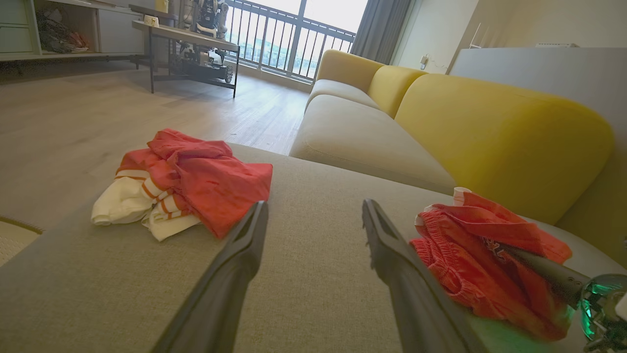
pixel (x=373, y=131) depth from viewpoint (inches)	40.7
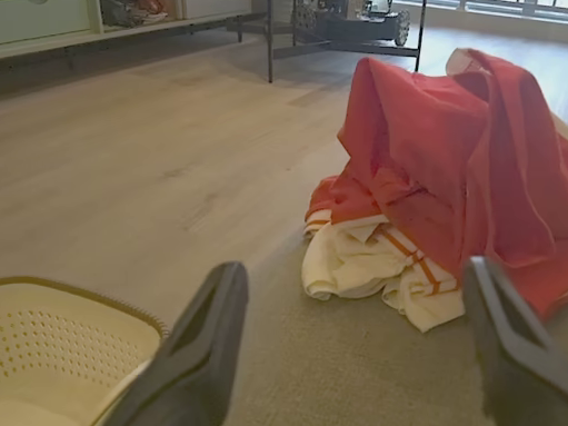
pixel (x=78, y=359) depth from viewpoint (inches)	30.5
